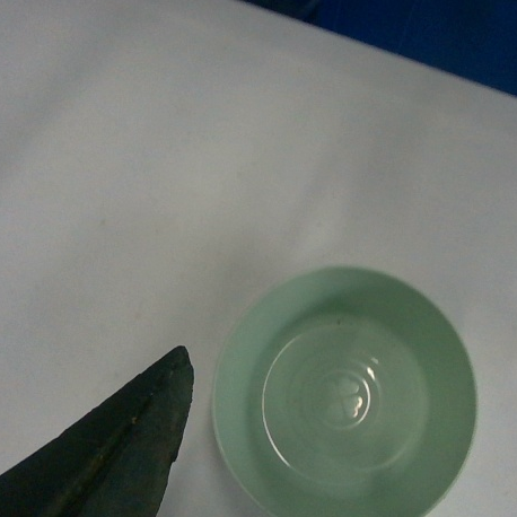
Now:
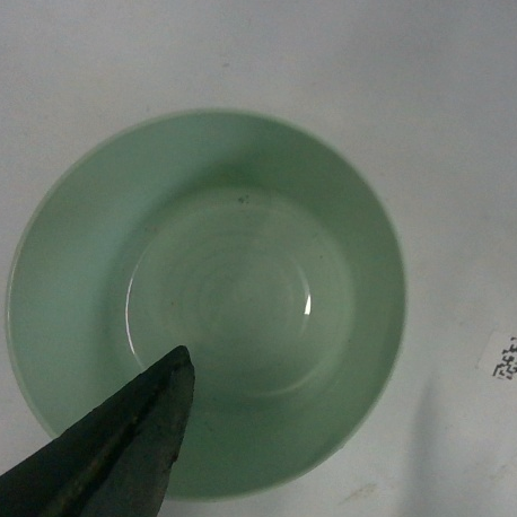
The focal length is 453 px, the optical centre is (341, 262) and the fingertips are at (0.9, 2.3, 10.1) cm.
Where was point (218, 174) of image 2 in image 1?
[322, 305]
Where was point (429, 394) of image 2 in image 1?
[492, 466]
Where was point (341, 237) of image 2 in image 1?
[413, 342]
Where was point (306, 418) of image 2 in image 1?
[405, 485]
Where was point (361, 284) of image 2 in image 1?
[433, 378]
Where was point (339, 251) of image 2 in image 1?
[412, 353]
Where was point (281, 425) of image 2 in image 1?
[385, 493]
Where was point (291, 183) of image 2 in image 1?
[376, 308]
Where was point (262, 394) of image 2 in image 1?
[366, 469]
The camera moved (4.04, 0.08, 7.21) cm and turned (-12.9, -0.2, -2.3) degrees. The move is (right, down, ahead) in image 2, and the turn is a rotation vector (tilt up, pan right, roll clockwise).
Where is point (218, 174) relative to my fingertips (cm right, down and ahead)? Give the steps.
Same point in image 1: (322, 305)
Lens distortion: small
With the camera's turn undone = (322, 305) rotated by (12.9, 0.2, 2.3) degrees = (324, 202)
Disparity in x = 324 - 218 = 106 px
Pixels from centre = 324 - 341 = -17 px
Depth = (focal length * move right - pixels from centre * move ahead) / disparity = (453 * 4.04 - (-17) * 7.21) / 106 = (1830.12 - (-122.57)) / 106 = 1952.69 / 106 = 18.4 cm
Right of the camera = (x - centre x) * depth / focal length = (218 - 341) * 18.4 / 453 = -5.0 cm
Down from the camera = (y - centre y) * depth / focal length = (174 - 262) * 18.4 / 453 = -3.6 cm
Offset = (right, down, depth) - fingertips = (-5.0, -3.6, 18.4) - (0.9, 2.3, 10.1) = (-5.9, -5.9, 8.3) cm
Would the fingertips close on that exact spot? no
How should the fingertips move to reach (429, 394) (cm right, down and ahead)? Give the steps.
Same point in image 1: (492, 466)
Lens distortion: small
With the camera's turn undone = (492, 466) rotated by (12.9, 0.2, 2.3) degrees = (477, 358)
Disparity in x = 477 - 429 = 48 px
Pixels from centre = 477 - 341 = 136 px
Depth = (focal length * move right - pixels from centre * move ahead) / disparity = (453 * 4.04 - 136 * 7.21) / 48 = (1830.12 - 980.56) / 48 = 849.56 / 48 = 17.7 cm
Right of the camera = (x - centre x) * depth / focal length = (429 - 341) * 17.7 / 453 = 3.4 cm
Down from the camera = (y - centre y) * depth / focal length = (394 - 262) * 17.7 / 453 = 5.2 cm
Offset = (right, down, depth) - fingertips = (3.4, 5.2, 17.7) - (0.9, 2.3, 10.1) = (2.5, 2.9, 7.6) cm
Would the fingertips close on that exact spot? no
